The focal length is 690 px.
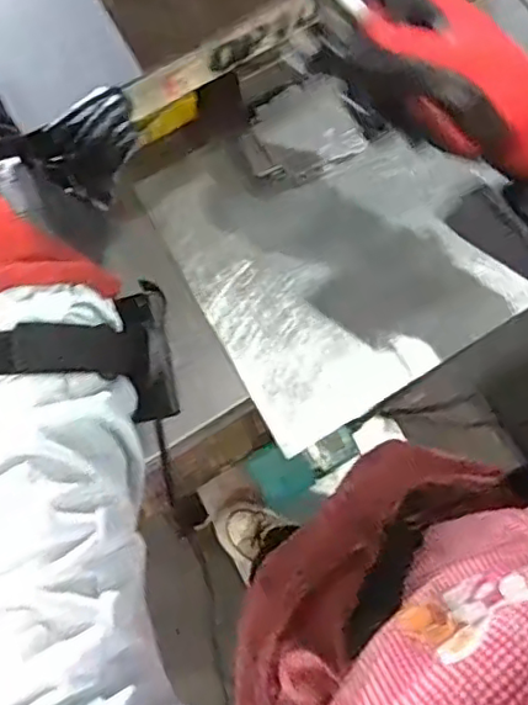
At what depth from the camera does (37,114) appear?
1.235ft

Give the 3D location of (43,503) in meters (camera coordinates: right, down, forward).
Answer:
(-0.095, 0.063, 0.311)

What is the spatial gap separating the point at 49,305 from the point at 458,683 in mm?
224

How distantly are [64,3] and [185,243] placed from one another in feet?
0.762

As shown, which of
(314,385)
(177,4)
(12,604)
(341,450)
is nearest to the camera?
(12,604)

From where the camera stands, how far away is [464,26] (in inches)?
12.81

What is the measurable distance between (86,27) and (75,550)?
282 millimetres

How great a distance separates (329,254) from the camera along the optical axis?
576 millimetres

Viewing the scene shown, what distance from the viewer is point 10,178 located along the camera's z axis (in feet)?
1.066

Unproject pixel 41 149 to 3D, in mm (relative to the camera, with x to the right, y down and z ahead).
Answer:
(-127, -115, 377)

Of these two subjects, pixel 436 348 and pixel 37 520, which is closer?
pixel 37 520

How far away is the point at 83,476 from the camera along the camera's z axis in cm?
32.0

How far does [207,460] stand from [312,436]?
2.483ft

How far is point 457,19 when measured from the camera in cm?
32.5

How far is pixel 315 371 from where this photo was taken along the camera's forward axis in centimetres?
56.0

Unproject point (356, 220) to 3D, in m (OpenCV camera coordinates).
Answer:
(0.079, -0.114, 0.581)

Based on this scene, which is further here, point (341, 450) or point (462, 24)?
point (341, 450)

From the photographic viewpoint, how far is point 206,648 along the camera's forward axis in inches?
51.79

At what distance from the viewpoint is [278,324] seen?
56.4 cm

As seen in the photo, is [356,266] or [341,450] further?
[341,450]

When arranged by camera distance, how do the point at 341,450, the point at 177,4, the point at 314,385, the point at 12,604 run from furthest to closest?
1. the point at 341,450
2. the point at 314,385
3. the point at 177,4
4. the point at 12,604

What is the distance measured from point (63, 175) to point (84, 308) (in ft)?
0.280

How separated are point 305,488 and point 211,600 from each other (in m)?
0.273
